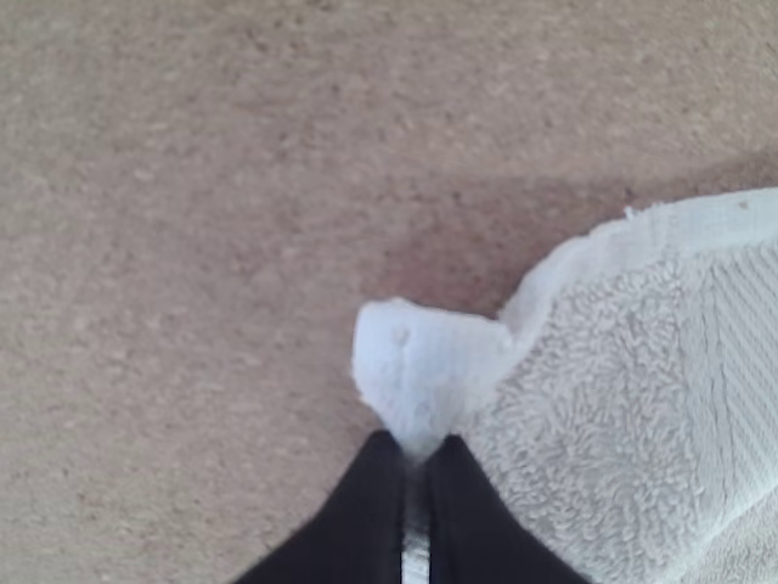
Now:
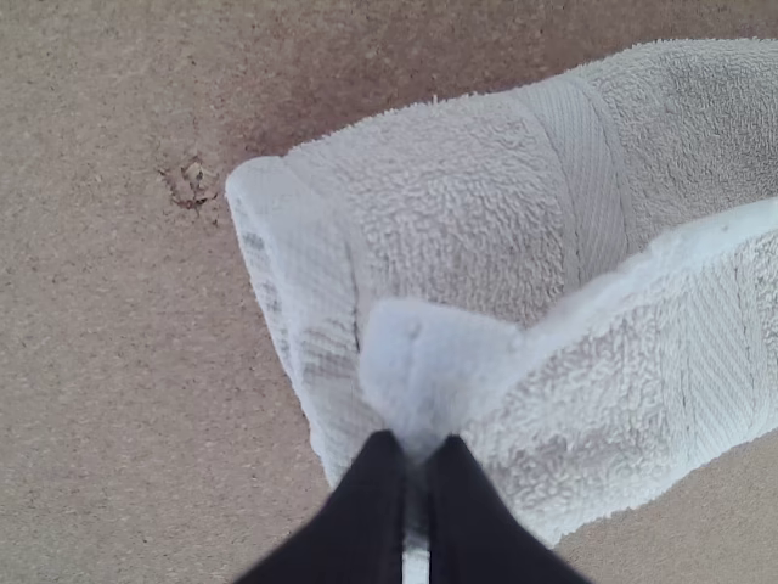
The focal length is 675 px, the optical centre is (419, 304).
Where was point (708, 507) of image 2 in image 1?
out of view
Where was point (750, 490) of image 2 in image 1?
out of view
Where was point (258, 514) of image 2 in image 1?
out of view
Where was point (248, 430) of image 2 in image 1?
out of view
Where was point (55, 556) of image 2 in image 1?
out of view
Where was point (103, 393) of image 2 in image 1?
out of view
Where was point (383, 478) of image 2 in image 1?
on the gripper
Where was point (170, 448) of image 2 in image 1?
out of view
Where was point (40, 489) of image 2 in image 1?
out of view
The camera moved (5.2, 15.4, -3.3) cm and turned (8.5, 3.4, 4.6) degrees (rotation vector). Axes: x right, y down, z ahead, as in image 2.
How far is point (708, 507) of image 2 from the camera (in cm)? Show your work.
Same point in image 1: out of view, so can't triangulate
Estimated depth: about 22.0 cm
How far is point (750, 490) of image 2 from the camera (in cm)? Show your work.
Same point in image 1: out of view, so can't triangulate
Estimated depth: about 22.5 cm
